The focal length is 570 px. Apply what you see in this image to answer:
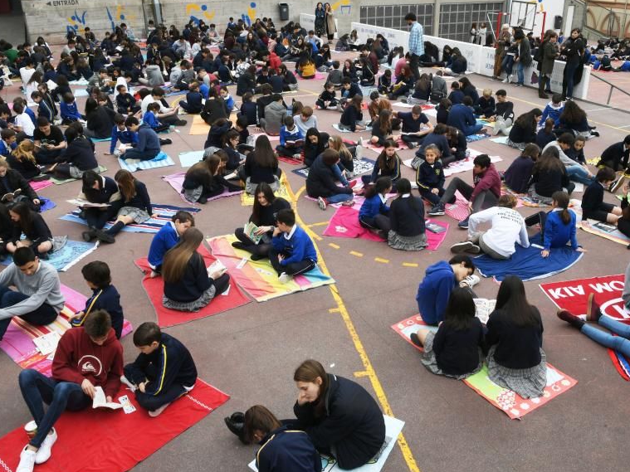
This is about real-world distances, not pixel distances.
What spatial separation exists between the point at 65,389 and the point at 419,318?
4.44 m

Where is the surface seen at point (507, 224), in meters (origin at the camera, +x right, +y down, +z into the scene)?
(3.17, -0.19, 9.23)

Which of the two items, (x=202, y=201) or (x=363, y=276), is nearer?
(x=363, y=276)

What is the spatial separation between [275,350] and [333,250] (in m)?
2.98

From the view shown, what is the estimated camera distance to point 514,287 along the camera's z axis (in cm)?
628

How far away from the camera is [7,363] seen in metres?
7.32

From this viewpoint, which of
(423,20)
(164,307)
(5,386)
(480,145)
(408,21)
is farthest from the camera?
(423,20)

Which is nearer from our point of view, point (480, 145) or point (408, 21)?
point (480, 145)

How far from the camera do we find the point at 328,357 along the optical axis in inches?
283

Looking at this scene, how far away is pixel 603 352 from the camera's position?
7132 mm

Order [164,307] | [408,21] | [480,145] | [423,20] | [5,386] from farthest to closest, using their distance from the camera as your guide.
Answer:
1. [423,20]
2. [408,21]
3. [480,145]
4. [164,307]
5. [5,386]

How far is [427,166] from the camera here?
1125 centimetres

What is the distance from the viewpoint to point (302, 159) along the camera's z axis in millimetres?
14227

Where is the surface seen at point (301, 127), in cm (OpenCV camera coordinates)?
(-33, -277, 1450)

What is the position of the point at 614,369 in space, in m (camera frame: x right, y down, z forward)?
(3.66, 1.63, 6.82)

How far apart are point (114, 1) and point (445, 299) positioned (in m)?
30.9

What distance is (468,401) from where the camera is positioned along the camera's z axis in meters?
6.37

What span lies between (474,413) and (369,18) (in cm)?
3656

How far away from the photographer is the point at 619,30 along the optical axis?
45.7 metres

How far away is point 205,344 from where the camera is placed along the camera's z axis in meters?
7.53

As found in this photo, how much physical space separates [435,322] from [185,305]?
3.49 m

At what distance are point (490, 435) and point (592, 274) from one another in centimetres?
425

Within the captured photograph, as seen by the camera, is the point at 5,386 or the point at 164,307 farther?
the point at 164,307
